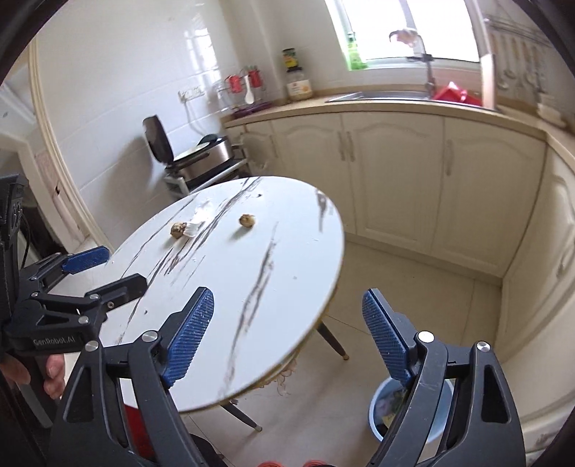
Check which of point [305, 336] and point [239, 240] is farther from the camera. Point [239, 240]
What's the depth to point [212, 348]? 21.9 cm
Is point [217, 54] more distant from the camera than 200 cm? No
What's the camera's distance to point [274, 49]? 117.2 cm
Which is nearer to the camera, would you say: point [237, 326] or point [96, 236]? Point [237, 326]
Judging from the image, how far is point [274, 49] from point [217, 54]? 40.0 cm
